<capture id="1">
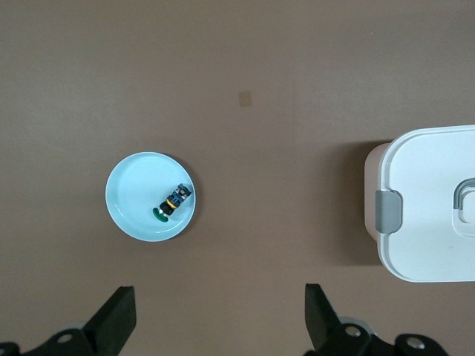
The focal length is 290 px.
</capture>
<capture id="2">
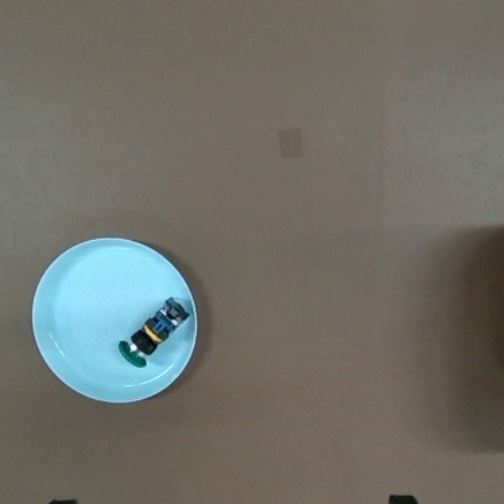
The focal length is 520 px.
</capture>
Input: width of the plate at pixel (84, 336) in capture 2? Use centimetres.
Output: It measures about 18.3 cm.
